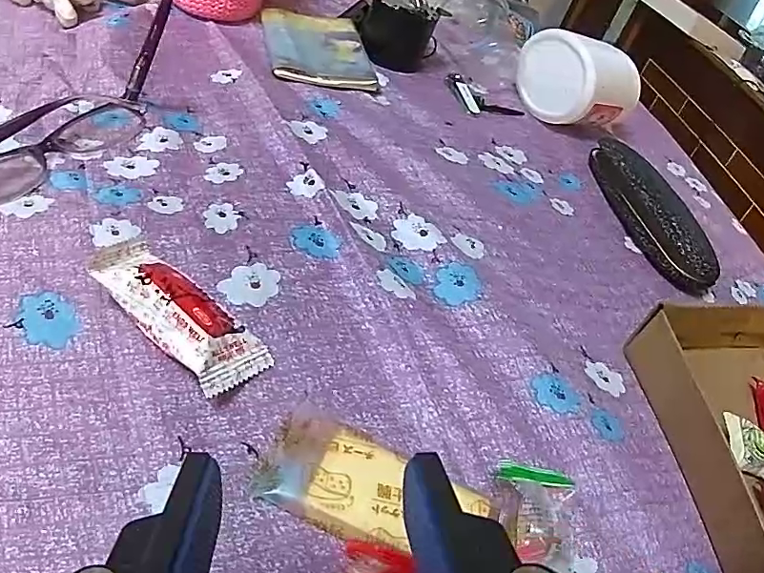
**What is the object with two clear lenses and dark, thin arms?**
A pair of glasses

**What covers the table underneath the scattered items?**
A purple cloth with blue and white flowers lies under the items.

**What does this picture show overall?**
A gripper reaches over a table with a purple flowered cloth, where snack packets, glasses, a dark case, a white tub and a cardboard box are spread out.

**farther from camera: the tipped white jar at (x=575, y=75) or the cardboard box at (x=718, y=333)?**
The tipped white jar is farther.

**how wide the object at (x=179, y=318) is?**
Something like 2.7cm.

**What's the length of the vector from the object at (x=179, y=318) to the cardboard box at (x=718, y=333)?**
About 33.4cm apart.

